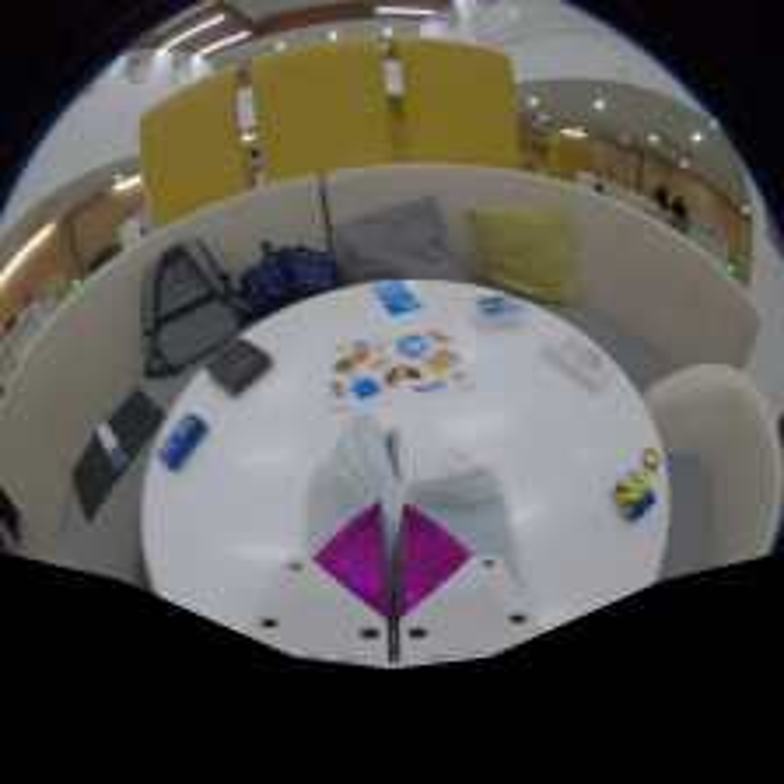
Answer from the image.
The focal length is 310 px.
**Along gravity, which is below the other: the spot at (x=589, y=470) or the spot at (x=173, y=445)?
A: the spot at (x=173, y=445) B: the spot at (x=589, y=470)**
B

